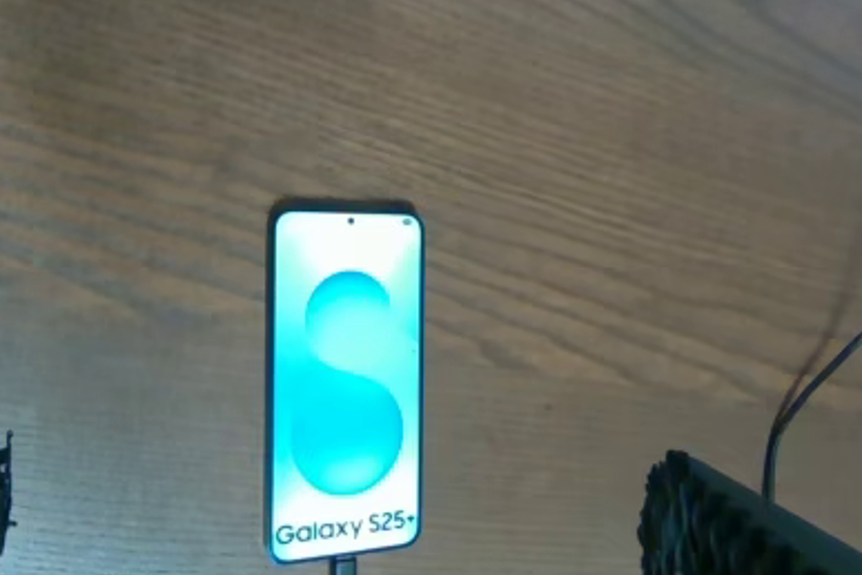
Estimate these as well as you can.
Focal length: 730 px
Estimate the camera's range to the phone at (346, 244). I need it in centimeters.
Approximately 33.2 centimeters.
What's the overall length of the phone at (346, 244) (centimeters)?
About 16.1 centimeters.
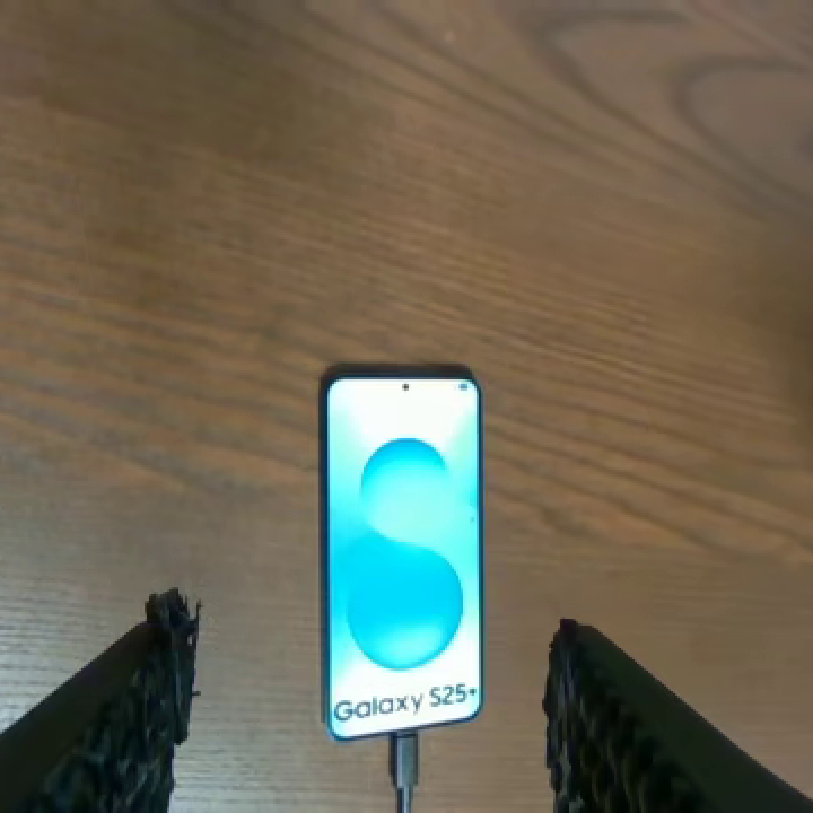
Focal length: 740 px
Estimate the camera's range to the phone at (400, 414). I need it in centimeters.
Approximately 32.6 centimeters.
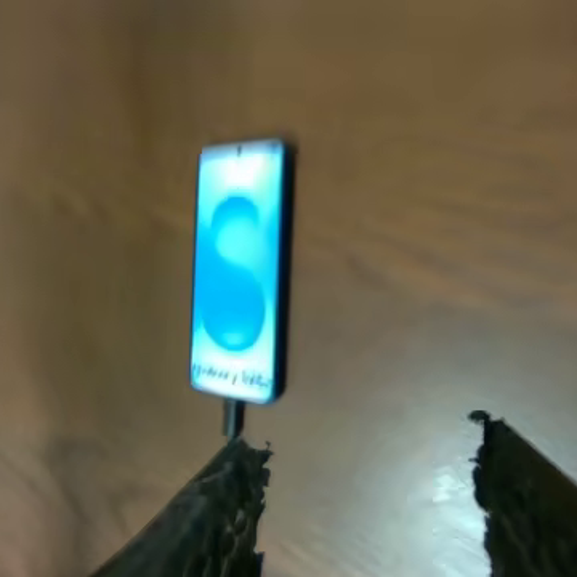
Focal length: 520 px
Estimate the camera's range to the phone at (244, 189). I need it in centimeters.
Approximately 32.9 centimeters.
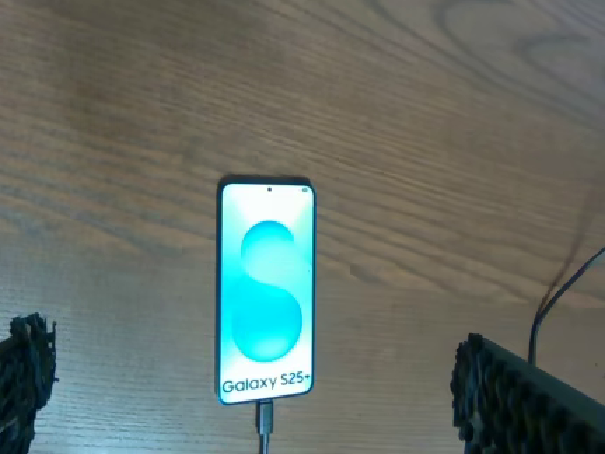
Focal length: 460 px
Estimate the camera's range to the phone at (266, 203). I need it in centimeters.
Approximately 33.2 centimeters.
